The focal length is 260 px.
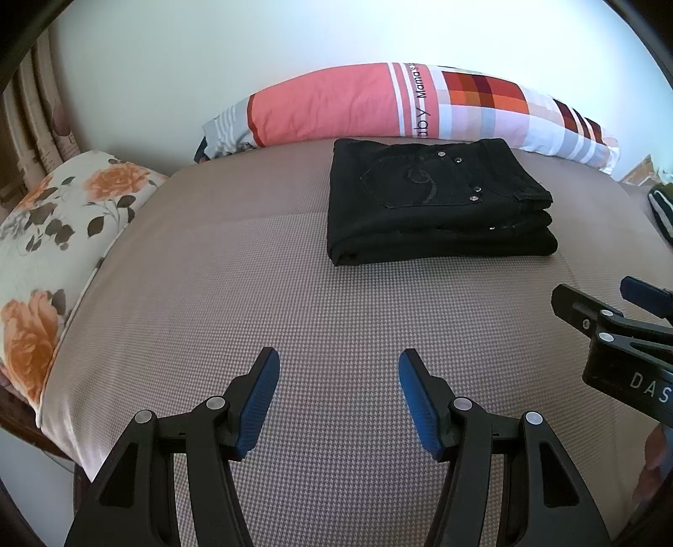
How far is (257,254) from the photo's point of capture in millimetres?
267

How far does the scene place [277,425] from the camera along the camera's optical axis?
159 millimetres

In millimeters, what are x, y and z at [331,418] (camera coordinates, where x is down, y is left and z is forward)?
(91, 3, 159)

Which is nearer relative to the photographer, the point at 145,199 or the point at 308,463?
the point at 308,463

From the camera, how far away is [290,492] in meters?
0.13

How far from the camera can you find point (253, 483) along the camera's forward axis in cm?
13.2

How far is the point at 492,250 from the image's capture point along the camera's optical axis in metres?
0.22

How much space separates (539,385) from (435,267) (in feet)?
0.47

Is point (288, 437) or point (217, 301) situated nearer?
point (288, 437)

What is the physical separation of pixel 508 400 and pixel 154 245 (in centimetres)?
45.8

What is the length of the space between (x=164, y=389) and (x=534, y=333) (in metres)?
0.33

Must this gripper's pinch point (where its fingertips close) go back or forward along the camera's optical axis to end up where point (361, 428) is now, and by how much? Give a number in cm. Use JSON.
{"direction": "forward", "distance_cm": 2.2}

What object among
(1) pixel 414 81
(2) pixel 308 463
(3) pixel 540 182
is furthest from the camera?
(1) pixel 414 81

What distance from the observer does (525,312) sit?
0.18 m

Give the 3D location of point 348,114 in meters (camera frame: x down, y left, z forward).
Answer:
(-0.311, -0.023, 0.401)

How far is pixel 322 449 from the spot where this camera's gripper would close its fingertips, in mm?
76

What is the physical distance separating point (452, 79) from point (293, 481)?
587mm

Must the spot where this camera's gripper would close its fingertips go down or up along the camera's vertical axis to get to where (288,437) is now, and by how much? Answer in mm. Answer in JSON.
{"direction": "down", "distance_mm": 70}

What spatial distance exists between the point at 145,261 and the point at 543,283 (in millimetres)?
491

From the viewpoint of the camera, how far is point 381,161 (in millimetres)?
308

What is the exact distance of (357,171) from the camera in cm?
29.5

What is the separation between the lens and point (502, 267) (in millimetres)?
215

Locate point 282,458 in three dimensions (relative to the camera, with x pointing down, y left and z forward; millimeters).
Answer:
(118, 36, 144)

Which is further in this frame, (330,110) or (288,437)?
(330,110)

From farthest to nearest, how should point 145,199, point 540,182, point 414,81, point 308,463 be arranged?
point 145,199 > point 414,81 > point 540,182 > point 308,463

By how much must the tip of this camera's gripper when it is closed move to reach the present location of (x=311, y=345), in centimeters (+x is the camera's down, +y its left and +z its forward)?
(1.2, 1.9, 6.5)

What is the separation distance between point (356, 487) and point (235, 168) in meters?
0.50
